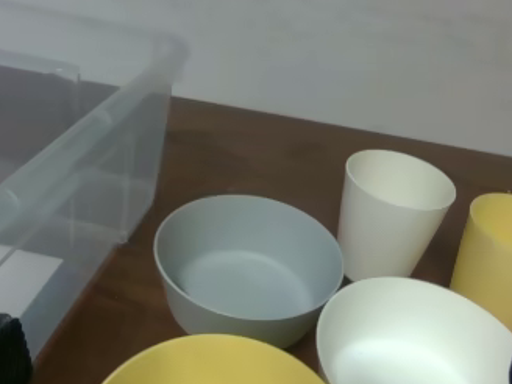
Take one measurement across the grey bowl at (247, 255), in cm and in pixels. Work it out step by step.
Real span ≈ 11.8 cm
Edges: (155, 254), (339, 282)
Apparent span = √((339 - 155)² + (282 - 254)²) = 186 px
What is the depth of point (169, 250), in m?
0.335
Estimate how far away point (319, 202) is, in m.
0.468
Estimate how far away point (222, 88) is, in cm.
61.1
